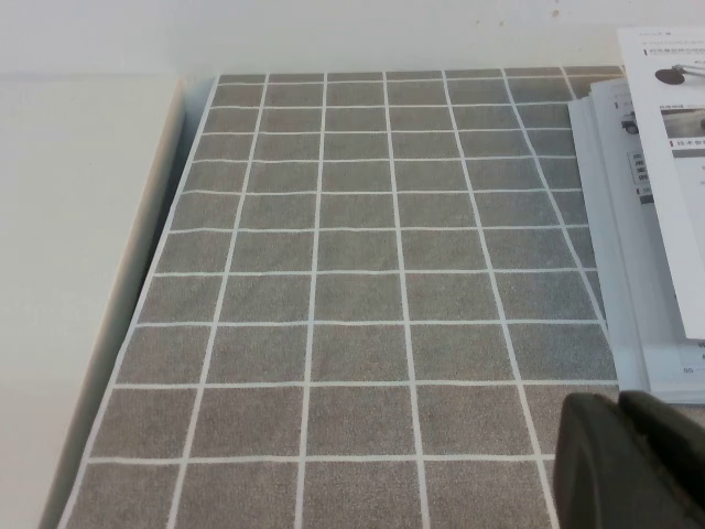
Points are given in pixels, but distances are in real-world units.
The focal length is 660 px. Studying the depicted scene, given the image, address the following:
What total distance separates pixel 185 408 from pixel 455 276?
16.9 centimetres

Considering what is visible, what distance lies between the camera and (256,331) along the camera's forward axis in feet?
1.184

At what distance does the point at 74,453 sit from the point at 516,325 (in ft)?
0.751

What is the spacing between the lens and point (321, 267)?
1.311ft

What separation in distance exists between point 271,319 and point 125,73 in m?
0.349

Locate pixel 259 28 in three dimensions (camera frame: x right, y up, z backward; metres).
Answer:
(-0.076, 0.210, -0.571)

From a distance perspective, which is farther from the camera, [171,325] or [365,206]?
[365,206]

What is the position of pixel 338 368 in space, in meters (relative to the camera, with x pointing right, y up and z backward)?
(-0.005, -0.049, -0.340)

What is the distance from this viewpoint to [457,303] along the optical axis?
37.2cm

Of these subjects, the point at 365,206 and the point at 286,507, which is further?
the point at 365,206

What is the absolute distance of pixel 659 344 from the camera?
13.55 inches

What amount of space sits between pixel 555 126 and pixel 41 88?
0.437 m

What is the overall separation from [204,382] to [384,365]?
0.092m

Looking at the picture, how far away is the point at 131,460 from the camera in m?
0.303

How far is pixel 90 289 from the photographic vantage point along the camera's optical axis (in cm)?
39.0

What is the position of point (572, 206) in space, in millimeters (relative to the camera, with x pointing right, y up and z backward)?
(146, 44, -436)

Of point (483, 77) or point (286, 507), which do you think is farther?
point (483, 77)

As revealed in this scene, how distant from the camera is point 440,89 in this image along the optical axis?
56.7 cm

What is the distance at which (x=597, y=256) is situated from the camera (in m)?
0.398

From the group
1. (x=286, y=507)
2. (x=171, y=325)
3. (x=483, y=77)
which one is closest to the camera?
(x=286, y=507)

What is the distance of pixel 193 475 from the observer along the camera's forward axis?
0.971ft

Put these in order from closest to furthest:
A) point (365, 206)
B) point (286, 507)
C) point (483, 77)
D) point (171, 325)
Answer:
point (286, 507) < point (171, 325) < point (365, 206) < point (483, 77)

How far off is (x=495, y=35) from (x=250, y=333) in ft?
1.199
